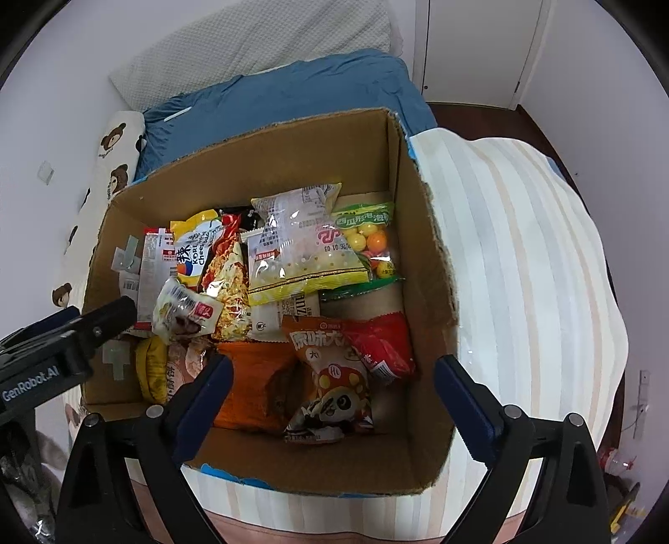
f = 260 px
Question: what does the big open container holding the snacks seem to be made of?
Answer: brown cardboard

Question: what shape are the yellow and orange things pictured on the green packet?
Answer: they're round, like little balls.

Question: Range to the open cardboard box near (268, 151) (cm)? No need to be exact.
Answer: 22 cm, roughly.

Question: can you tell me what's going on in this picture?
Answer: a robot's gripper is above an open box full of colourful snack packets, which sits on a striped surface with a blue fabric item behind it.

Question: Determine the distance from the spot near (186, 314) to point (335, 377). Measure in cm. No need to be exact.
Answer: Around 16 cm.

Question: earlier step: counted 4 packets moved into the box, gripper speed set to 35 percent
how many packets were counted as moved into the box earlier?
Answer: 4 packets were counted as moved into the box.

